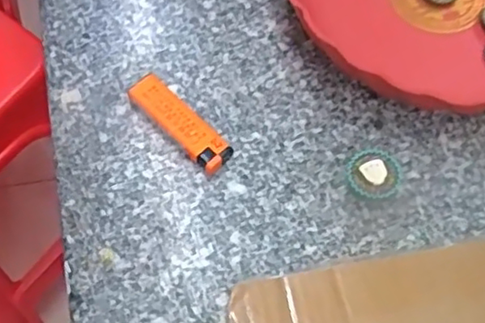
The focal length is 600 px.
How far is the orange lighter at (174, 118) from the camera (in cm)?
40.0
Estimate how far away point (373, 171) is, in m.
0.373
